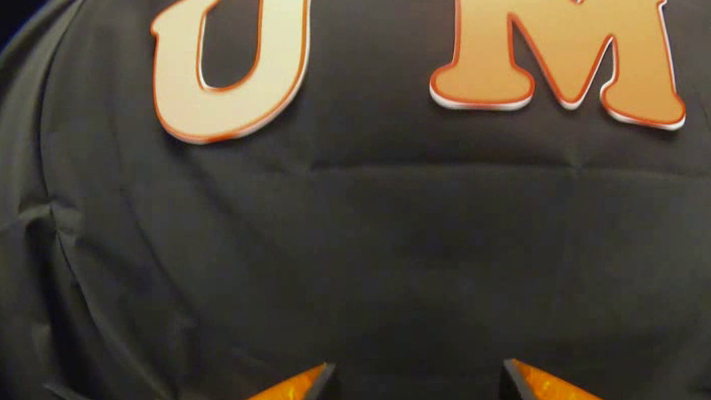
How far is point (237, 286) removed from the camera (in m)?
0.489

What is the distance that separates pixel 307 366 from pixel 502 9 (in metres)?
0.690

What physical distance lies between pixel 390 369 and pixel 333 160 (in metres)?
0.390

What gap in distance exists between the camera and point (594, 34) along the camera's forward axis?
270mm

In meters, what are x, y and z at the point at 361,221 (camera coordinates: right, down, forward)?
(0.007, 0.031, 0.408)

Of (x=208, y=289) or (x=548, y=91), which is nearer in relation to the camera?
(x=548, y=91)

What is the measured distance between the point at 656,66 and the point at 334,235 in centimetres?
52.6

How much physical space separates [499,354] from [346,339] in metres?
0.246

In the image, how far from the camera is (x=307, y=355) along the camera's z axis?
1.641 feet

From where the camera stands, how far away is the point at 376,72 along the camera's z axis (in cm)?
35.3

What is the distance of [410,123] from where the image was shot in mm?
362

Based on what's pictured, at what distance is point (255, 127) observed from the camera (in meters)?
0.403

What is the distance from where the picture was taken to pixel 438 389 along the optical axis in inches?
18.22

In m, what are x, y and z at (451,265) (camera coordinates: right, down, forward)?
(0.122, 0.095, 0.397)

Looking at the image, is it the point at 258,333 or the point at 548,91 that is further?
the point at 258,333

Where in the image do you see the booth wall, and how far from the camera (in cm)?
[411, 258], 40.7 cm

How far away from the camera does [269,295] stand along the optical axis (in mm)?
478

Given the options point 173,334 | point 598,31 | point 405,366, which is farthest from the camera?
point 173,334
